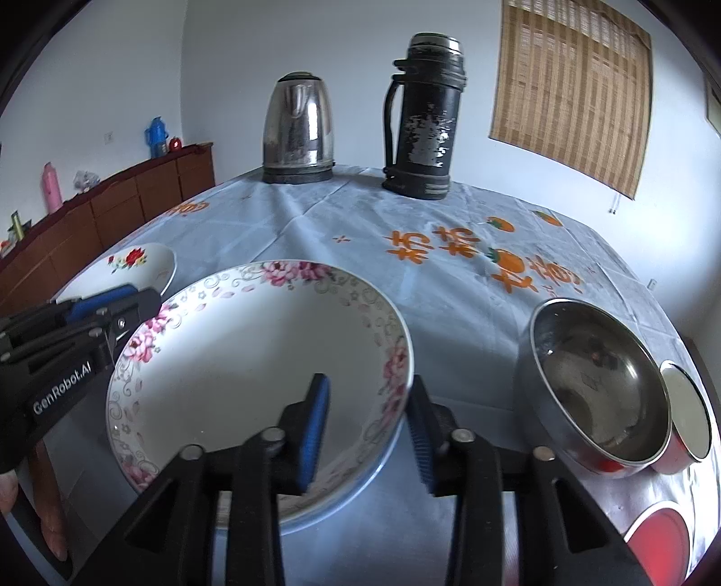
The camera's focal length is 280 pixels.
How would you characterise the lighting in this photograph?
The scene is lit adequately, with soft, cool-toned light and some reflections on the shiny surfaces.

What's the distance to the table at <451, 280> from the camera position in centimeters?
26.7 cm

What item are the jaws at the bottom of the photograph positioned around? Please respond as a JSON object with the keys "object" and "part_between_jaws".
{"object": "floral plate", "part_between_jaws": "rim"}

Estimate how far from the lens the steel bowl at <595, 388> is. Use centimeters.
13.2 cm

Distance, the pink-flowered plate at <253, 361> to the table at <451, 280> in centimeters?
19.8 cm

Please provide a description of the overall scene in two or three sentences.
The photograph shows an indoor room with a table covered by a pale cloth printed with orange characters and fruit. Floral plates, a metal bowl, a metal kettle and a worn black flask stand on the table, with black gripper jaws in the foreground. Behind the table are pale walls, a woven window blind and a reddish-brown cabinet.

